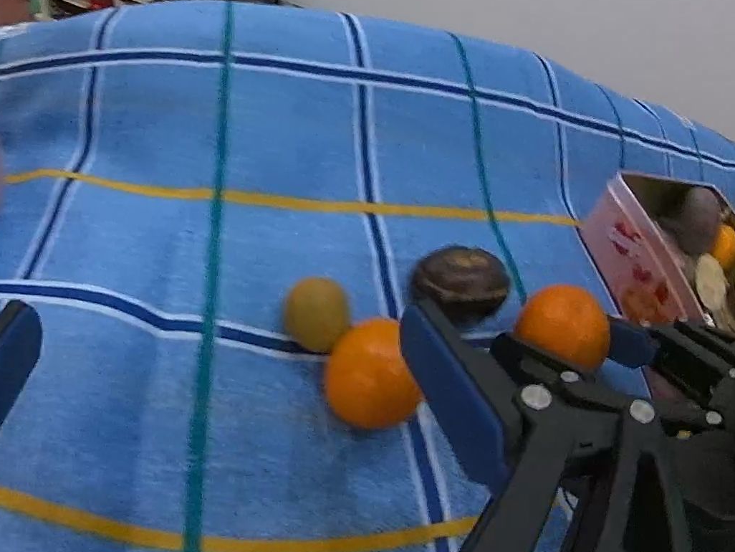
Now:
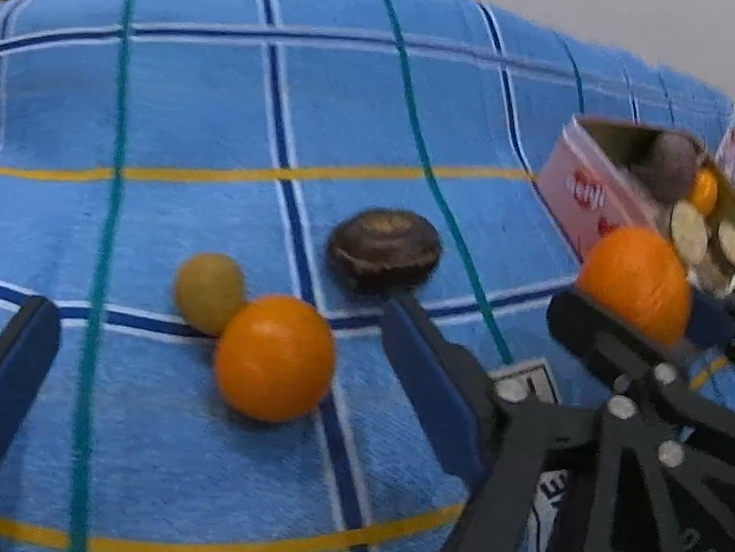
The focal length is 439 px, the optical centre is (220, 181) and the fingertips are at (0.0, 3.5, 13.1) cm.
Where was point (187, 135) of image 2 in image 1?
[283, 163]
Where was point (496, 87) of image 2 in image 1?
[551, 138]
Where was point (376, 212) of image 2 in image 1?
[458, 249]
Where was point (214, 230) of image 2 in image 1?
[311, 255]
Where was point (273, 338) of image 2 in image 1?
[380, 356]
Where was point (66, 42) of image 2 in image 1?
[165, 61]
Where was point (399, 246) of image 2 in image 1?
[478, 280]
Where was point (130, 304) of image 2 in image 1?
[238, 320]
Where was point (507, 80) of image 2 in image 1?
[561, 133]
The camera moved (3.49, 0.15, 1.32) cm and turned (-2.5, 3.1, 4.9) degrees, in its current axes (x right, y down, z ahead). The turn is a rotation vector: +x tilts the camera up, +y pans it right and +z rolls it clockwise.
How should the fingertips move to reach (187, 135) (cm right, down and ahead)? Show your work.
In image 1: (283, 163)
Lens distortion: small
Corrected for the turn = (283, 163) rotated by (2.5, -3.1, -4.9) degrees = (257, 140)
Parallax in x = 257 - 187 = 70 px
Pixels from centre = 257 - 220 = 37 px
Depth = (focal length * move right - pixels from centre * move ahead) / parallax = (439 * 3.49 - 37 * 1.32) / 70 = (1532.11 - 48.84) / 70 = 1483.27 / 70 = 21.2 cm
Right of the camera = (x - centre x) * depth / focal length = (187 - 220) * 21.2 / 439 = -1.6 cm
Down from the camera = (y - centre y) * depth / focal length = (135 - 181) * 21.2 / 439 = -2.2 cm
Offset = (right, down, depth) - fingertips = (-1.6, -2.2, 21.2) - (0.0, 3.5, 13.1) = (-1.6, -5.7, 8.1) cm
Between the fingers? no
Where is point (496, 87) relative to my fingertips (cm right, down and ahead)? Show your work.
In image 1: (551, 138)
Lens distortion: too large to triangulate
Depth: about 23.1 cm
Right of the camera: about 17.3 cm
Down from the camera: about -5.9 cm
Offset = (right, down, depth) - fingertips = (17.3, -5.9, 23.1) - (0.0, 3.5, 13.1) = (17.3, -9.4, 10.0) cm
Between the fingers? no
